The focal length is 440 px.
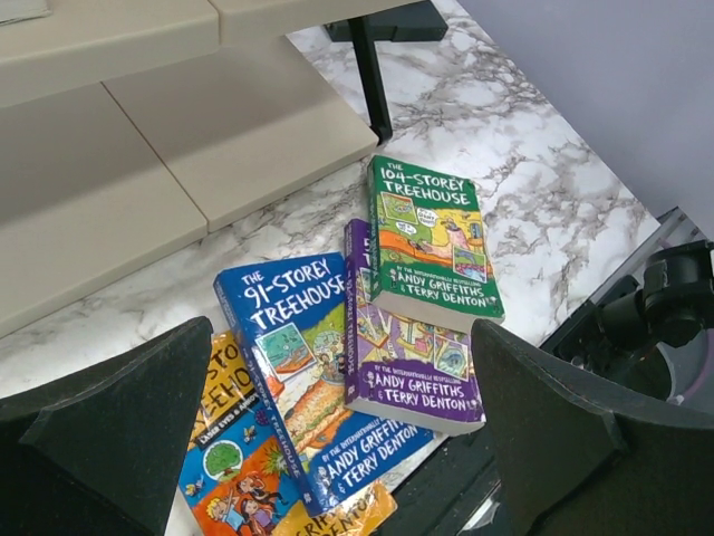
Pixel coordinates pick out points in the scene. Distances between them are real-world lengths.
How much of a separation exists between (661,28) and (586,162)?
198 millimetres

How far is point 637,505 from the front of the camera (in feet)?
0.21

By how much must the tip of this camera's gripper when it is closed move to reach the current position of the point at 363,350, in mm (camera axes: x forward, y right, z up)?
(211, 9, -44)

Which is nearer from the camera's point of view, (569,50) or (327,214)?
(327,214)

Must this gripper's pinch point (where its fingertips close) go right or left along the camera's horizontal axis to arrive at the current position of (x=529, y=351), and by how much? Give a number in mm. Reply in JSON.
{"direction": "right", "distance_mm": 50}

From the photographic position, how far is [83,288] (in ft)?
1.15

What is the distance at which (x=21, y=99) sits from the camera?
190mm

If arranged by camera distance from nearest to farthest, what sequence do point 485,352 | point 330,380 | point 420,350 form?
point 485,352, point 330,380, point 420,350

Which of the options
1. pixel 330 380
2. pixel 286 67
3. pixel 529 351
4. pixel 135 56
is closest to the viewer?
pixel 529 351

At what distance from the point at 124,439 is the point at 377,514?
304mm

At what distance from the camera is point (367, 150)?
20.36 inches

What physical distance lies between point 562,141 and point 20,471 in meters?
0.78

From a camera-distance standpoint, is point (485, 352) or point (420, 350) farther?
point (420, 350)

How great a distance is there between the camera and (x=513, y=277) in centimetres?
53.5

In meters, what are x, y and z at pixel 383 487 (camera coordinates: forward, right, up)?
(0.356, 0.018, -0.175)

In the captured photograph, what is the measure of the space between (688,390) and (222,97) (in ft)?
2.18

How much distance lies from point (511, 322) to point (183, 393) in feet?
1.45

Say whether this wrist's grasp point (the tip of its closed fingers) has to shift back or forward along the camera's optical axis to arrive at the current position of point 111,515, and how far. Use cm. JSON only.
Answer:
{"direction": "back", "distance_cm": 6.0}

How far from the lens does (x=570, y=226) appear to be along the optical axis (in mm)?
614

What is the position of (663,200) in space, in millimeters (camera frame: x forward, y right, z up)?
(713, 499, 120)

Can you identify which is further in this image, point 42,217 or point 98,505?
point 42,217

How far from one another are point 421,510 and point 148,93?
0.48 meters

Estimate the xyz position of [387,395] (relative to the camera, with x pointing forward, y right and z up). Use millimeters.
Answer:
(347, 21, -97)

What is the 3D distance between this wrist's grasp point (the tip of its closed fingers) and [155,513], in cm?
7.3

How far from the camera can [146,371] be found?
10.3 cm

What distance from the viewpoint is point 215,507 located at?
12.35 inches

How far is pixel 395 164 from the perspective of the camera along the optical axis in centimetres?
50.4
